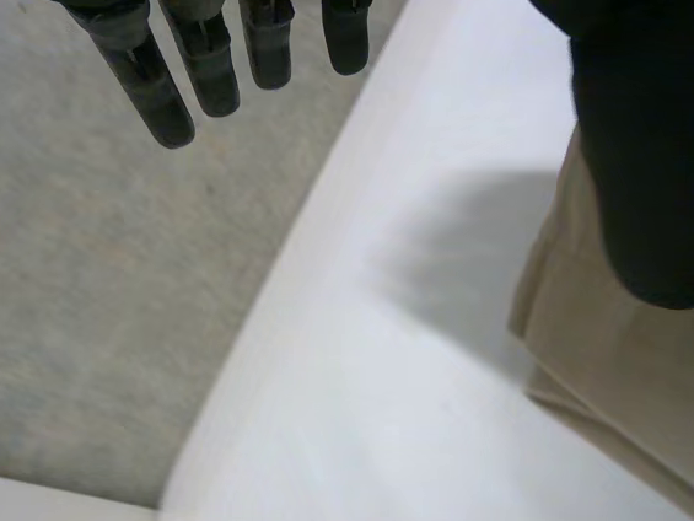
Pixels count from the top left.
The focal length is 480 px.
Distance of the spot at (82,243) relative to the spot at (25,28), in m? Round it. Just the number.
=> 0.21
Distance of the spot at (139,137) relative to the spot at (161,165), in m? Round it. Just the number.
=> 0.04
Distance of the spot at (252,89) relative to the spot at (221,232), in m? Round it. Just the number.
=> 0.17
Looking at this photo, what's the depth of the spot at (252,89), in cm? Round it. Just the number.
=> 54
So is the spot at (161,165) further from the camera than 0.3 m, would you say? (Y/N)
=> Y
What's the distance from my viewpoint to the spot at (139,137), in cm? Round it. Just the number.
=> 51
